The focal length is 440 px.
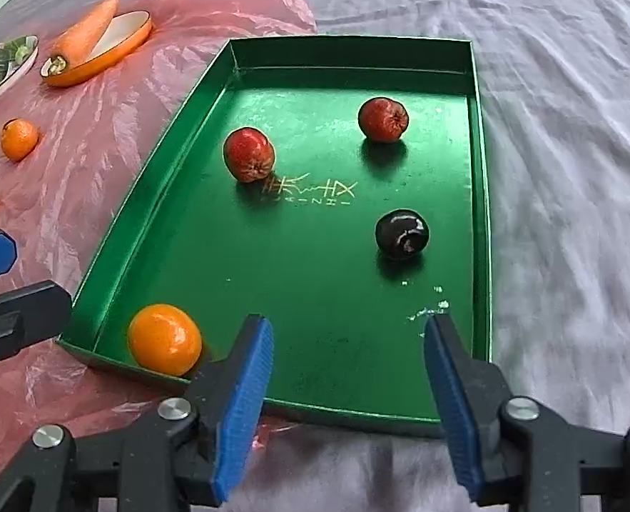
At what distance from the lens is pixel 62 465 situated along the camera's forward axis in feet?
0.210

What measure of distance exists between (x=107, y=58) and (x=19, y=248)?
277mm

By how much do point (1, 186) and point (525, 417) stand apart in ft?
1.520

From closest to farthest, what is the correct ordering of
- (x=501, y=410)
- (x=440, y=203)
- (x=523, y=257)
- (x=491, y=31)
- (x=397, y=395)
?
(x=501, y=410), (x=397, y=395), (x=523, y=257), (x=440, y=203), (x=491, y=31)

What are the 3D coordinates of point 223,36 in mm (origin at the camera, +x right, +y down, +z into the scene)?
(-101, -230, 419)

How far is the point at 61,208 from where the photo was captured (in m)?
0.303

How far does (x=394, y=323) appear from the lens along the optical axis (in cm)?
22.5

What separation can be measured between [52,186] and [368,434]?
1.023 ft

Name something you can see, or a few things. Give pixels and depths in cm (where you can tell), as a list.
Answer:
- tray (475,176)
- orange (165,338): 20.6 cm

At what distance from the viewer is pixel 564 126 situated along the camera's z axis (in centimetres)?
27.3

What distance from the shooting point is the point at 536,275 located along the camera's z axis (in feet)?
0.715

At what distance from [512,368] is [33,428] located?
25.9 cm

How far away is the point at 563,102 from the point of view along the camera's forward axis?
0.940ft

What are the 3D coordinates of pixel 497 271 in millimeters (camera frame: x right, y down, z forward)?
(100, 10, 227)

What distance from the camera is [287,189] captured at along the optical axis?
289 millimetres

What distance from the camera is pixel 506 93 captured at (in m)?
0.309

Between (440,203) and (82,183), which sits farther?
(82,183)

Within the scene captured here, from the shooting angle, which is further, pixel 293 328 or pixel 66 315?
pixel 293 328
